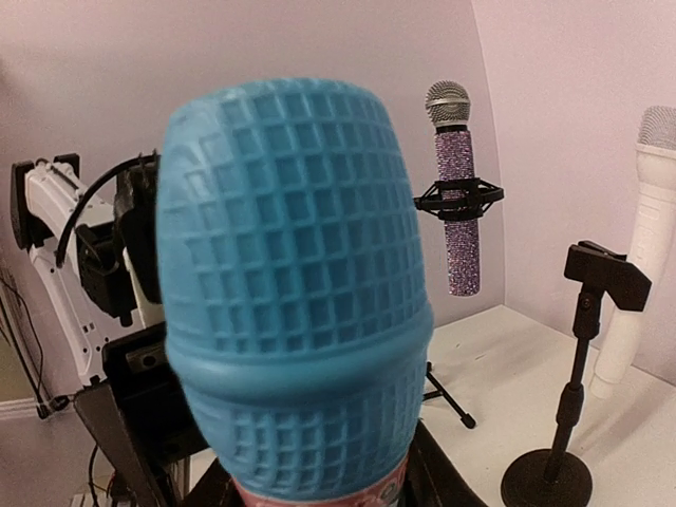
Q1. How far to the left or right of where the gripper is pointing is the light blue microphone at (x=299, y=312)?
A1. left by 0.4cm

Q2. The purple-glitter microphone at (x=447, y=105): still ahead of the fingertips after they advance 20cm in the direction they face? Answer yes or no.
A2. yes

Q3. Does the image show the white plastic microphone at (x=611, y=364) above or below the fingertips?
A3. above

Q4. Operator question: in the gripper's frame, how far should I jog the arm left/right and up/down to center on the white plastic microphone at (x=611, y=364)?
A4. right by 22.5cm / down by 8.9cm

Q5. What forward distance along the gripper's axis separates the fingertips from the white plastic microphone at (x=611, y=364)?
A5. 9.5cm

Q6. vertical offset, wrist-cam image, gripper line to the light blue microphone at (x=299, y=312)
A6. up by 6.0cm

